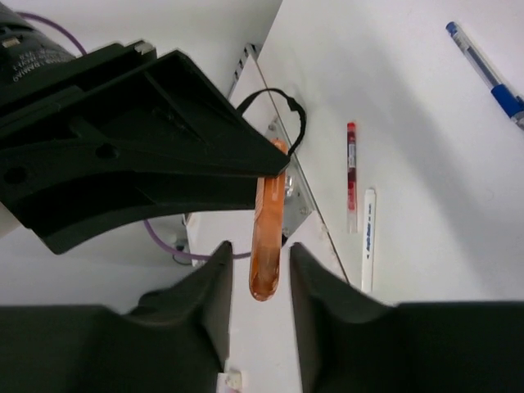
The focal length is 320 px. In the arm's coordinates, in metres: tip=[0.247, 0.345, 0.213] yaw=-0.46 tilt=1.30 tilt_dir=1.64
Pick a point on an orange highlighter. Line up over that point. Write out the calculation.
Orange highlighter: pixel (264, 269)
Going straight down, the gripper lands at: (508, 242)
Offset right in the image ≈ 0.016 m, after correcting for the viewing angle (in raw pixels, the point is left of the landing spot)
Offset up in the image ≈ -0.008 m
Image right, in the arm's axes = (cos(yaw), sin(yaw)) = (cos(-0.46), sin(-0.46)) = (0.896, -0.444)
Image up, in the arm's axes = (-sin(yaw), cos(yaw)) = (0.444, 0.896)
Move = offset right · image right + offset up · image up = 0.016 · (0.896, -0.444) + (-0.008) · (0.444, 0.896) = (0.011, -0.014) m
New position = tip + move = (0.247, 0.345) + (0.011, -0.014) = (0.258, 0.331) m
Length of the move = √(0.011² + (-0.014)²) = 0.018 m
Already lined up (within 0.02 m)? 0.018 < 0.02, so yes
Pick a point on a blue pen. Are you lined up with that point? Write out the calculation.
Blue pen: pixel (510, 102)
Going straight down, the gripper lands at: (508, 242)
Offset right in the image ≈ 0.015 m
Offset up in the image ≈ 0.109 m
Image right, in the arm's axes = (cos(yaw), sin(yaw)) = (cos(-0.46), sin(-0.46)) = (0.896, -0.444)
Image up, in the arm's axes = (-sin(yaw), cos(yaw)) = (0.444, 0.896)
Move = offset right · image right + offset up · image up = 0.015 · (0.896, -0.444) + 0.109 · (0.444, 0.896) = (0.062, 0.091) m
New position = tip + move = (0.247, 0.345) + (0.062, 0.091) = (0.309, 0.436) m
Length of the move = √(0.062² + 0.091²) = 0.110 m
Lined up (within 0.02 m)? 0.110 ≥ 0.02, so no
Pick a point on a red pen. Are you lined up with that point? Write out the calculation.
Red pen: pixel (352, 128)
Going straight down, the gripper lands at: (508, 242)
Offset right in the image ≈ -0.162 m
Offset up in the image ≈ 0.144 m
Image right, in the arm's axes = (cos(yaw), sin(yaw)) = (cos(-0.46), sin(-0.46)) = (0.896, -0.444)
Image up, in the arm's axes = (-sin(yaw), cos(yaw)) = (0.444, 0.896)
Move = offset right · image right + offset up · image up = -0.162 · (0.896, -0.444) + 0.144 · (0.444, 0.896) = (-0.081, 0.201) m
New position = tip + move = (0.247, 0.345) + (-0.081, 0.201) = (0.166, 0.546) m
Length of the move = √((-0.081)² + 0.201²) = 0.217 m
Lined up (within 0.02 m)? 0.217 ≥ 0.02, so no
